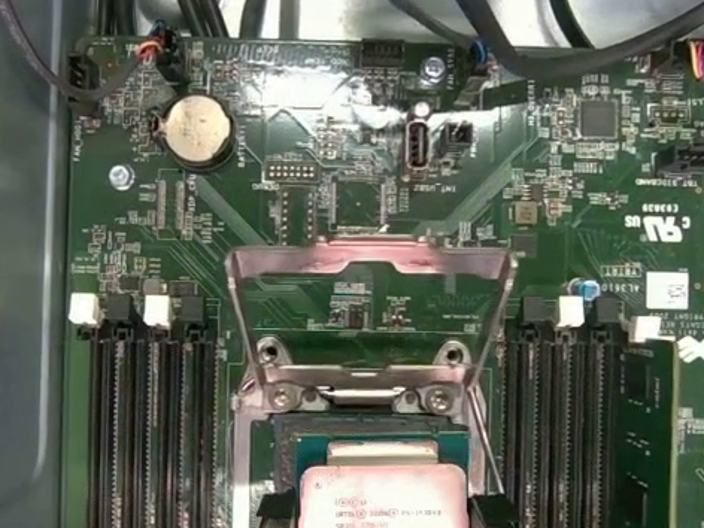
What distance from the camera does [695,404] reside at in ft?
0.593

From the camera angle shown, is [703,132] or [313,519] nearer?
[313,519]

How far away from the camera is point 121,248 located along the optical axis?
0.181 meters

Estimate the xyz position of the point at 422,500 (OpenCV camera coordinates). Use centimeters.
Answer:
(1.8, 5.9, 14.3)

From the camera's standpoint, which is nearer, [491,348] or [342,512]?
[342,512]

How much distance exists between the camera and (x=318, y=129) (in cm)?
18.4

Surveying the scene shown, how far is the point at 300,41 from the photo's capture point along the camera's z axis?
0.609 feet

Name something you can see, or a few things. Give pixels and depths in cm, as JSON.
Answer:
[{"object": "socket", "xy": [285, 451], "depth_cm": 14.8}, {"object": "hinged load plate", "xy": [370, 257], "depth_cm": 18.2}]

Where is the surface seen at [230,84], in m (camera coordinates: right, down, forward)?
(-0.038, -0.055, 0.185)

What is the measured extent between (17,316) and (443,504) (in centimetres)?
12.3

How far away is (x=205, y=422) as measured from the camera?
17.6cm

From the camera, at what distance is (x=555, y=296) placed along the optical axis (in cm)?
18.2

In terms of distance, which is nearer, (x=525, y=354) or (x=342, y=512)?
(x=342, y=512)

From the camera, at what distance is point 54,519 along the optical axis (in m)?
0.175

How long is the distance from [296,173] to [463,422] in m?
0.092

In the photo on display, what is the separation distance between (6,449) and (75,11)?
0.133m

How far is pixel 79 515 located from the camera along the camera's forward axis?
174mm

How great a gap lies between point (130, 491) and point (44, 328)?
55 mm
